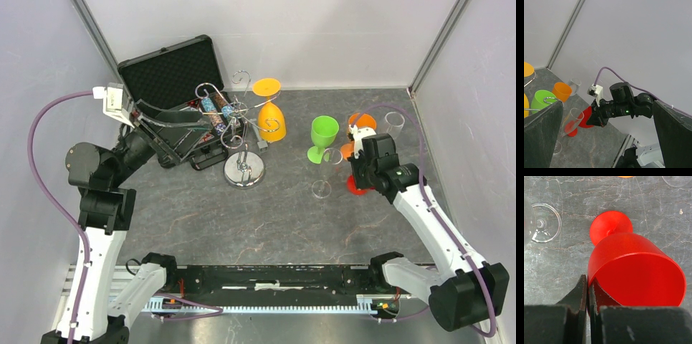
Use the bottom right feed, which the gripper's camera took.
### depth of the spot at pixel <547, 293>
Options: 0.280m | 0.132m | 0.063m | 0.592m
0.280m

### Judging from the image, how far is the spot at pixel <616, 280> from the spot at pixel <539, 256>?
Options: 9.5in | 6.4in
6.4in

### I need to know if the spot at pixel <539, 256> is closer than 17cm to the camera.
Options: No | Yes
No

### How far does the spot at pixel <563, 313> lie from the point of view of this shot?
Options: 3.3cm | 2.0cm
3.3cm

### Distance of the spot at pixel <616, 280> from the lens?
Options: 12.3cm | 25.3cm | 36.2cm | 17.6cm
17.6cm

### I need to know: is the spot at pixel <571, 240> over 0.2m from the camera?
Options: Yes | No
Yes

